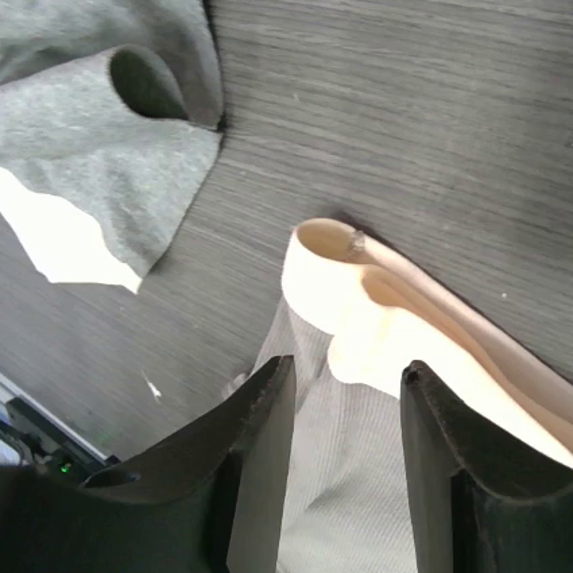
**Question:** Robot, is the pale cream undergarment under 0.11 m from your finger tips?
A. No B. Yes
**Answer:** B

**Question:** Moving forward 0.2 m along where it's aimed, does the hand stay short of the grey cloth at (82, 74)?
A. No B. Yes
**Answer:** A

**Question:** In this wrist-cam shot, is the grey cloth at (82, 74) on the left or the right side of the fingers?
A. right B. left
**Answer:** B

